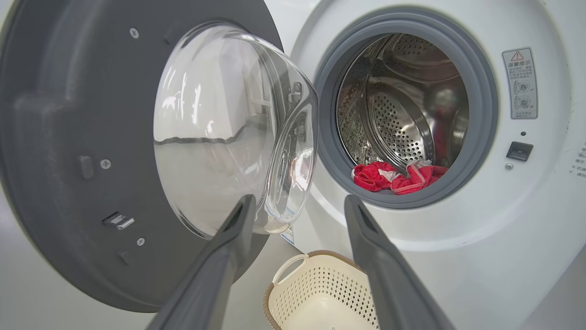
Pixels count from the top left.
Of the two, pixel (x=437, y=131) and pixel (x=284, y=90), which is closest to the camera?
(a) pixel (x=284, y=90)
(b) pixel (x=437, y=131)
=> a
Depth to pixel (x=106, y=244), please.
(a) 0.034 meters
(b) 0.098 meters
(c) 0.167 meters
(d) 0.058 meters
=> c
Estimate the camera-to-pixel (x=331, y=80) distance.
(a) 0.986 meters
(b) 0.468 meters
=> b
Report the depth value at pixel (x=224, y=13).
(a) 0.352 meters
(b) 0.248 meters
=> b
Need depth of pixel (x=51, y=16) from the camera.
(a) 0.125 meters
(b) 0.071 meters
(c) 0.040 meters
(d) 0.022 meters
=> a
